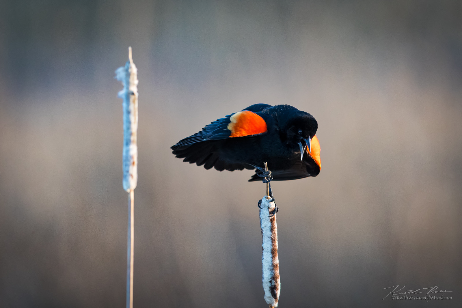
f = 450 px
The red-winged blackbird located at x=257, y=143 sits 541 millimetres from the camera.
